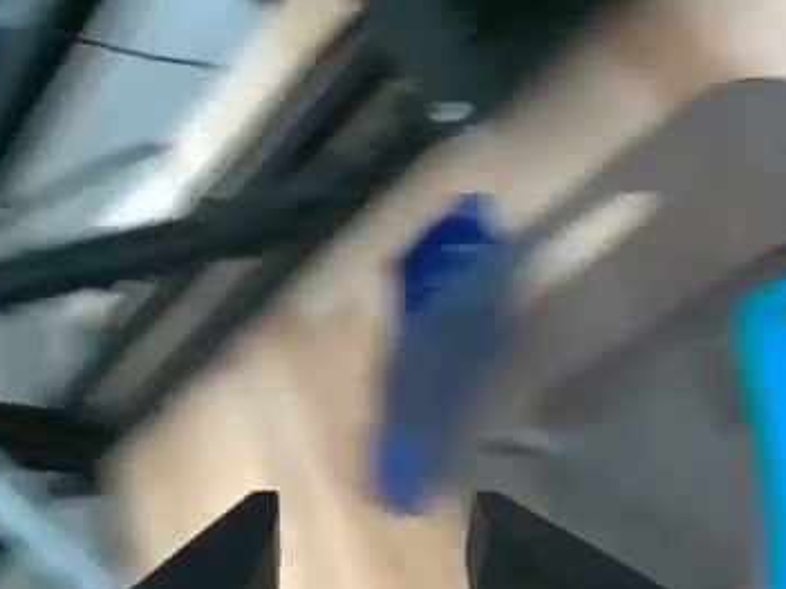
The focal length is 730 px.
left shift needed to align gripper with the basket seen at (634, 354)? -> No.
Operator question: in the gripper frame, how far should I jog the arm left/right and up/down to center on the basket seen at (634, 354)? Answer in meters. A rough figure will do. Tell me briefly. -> Move the gripper 0.10 m right and 0.02 m down.
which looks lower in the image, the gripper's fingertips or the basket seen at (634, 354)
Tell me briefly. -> In the image, the gripper's fingertips appear lower than the basket seen at (634, 354).
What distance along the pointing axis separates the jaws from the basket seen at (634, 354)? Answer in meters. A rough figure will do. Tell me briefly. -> It's 0.15 m.
